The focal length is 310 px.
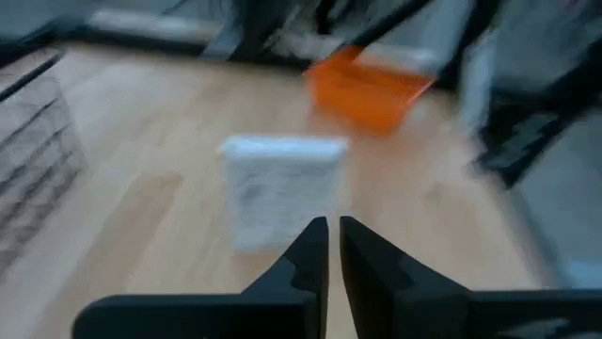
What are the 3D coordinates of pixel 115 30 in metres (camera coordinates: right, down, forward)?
(-0.345, -0.260, 0.551)

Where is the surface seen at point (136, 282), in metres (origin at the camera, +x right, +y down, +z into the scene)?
(-0.133, 0.088, 0.241)

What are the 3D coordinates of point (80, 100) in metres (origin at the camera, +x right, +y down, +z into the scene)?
(-0.304, -0.099, 0.411)

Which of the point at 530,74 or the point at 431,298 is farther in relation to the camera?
the point at 530,74

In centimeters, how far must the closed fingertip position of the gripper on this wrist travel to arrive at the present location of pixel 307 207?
14.0

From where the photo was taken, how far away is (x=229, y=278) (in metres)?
0.252

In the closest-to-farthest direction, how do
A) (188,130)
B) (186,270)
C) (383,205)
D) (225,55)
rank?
(186,270), (383,205), (188,130), (225,55)

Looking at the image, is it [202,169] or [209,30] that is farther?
[209,30]

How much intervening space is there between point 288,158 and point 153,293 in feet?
0.497

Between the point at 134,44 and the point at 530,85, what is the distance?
71.5 cm

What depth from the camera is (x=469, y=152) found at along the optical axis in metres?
0.415

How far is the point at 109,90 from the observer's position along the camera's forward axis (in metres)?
0.434

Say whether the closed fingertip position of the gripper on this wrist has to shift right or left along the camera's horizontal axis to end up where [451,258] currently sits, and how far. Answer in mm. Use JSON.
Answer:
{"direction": "right", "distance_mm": 130}

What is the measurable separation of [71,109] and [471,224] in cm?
50.6

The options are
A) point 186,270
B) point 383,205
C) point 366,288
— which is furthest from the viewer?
point 383,205

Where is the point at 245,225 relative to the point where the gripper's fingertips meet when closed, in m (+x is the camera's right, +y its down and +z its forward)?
(-0.059, 0.025, 0.147)

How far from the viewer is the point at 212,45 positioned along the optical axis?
0.542 meters

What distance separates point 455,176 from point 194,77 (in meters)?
0.410

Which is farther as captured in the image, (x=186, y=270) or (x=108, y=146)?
(x=108, y=146)

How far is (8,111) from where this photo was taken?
1.233ft

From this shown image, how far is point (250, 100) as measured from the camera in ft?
1.487

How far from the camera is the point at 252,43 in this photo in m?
0.535

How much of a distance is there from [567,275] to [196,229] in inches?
14.00

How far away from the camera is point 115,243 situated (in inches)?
10.41

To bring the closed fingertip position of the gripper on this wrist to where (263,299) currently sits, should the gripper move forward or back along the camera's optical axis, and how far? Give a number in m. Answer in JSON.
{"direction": "back", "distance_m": 0.074}

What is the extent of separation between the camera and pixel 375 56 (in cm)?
58.5

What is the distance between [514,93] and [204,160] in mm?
537
